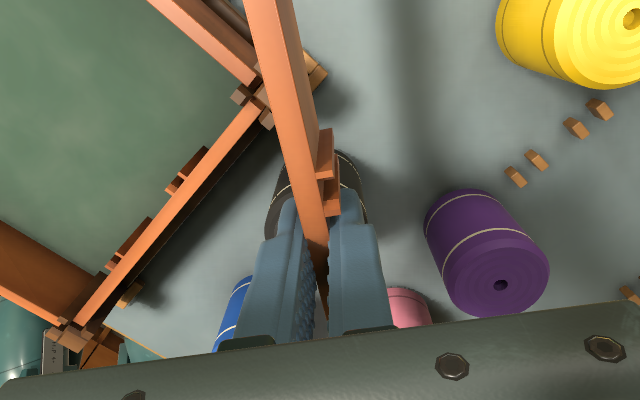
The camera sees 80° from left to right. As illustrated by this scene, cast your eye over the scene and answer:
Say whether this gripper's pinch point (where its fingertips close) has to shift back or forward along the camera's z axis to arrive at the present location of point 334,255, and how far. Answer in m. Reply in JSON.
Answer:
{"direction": "back", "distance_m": 0.044}

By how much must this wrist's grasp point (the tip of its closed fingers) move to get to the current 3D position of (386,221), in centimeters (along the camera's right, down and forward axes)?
(4.7, 1.0, 12.9)

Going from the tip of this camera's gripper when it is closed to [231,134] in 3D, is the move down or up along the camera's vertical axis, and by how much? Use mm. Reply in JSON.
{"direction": "up", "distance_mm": 39}

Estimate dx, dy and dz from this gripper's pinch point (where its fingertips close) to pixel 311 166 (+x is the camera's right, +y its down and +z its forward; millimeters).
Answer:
(-4, -15, -42)

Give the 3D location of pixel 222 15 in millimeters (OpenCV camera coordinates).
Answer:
(-53, -101, 210)

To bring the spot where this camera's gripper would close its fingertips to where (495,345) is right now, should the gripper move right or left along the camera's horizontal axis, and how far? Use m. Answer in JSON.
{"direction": "right", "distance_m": 0.024}

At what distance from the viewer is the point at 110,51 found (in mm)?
219

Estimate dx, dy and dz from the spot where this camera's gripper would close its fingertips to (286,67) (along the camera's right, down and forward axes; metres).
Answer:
(-0.010, -0.040, -0.054)

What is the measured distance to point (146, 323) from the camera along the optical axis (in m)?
0.333

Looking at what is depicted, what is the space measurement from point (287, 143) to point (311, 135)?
0.043 ft

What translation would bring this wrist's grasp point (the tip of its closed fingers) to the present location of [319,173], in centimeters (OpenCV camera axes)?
(-0.2, -1.3, -4.1)

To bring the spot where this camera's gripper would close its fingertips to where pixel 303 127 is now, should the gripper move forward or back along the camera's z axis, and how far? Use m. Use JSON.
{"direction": "back", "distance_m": 0.047}

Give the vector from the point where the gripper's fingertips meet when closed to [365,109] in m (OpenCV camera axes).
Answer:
(0.027, -0.064, 0.092)

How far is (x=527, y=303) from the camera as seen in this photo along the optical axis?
0.222 metres

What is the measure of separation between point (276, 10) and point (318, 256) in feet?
0.239

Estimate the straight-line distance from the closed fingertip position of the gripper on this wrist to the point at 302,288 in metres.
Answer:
0.052

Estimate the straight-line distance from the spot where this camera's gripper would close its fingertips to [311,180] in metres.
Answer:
0.041

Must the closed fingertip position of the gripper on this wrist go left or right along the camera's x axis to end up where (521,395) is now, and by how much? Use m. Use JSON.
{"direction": "right", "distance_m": 0.024}

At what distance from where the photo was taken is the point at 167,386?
6.3 cm
